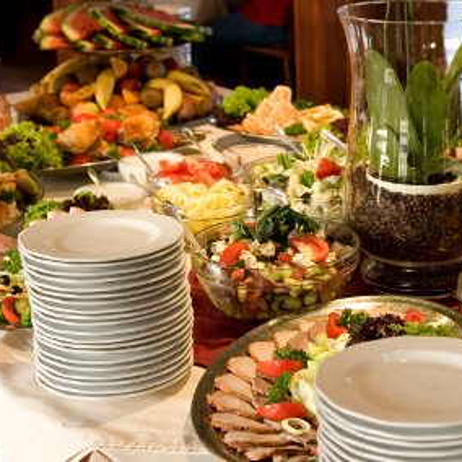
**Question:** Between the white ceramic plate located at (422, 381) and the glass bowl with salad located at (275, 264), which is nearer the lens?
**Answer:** the white ceramic plate

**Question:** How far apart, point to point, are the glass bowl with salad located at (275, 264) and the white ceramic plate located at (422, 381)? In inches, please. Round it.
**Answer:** about 26 inches

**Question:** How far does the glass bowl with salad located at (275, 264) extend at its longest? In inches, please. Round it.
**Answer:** about 10 inches

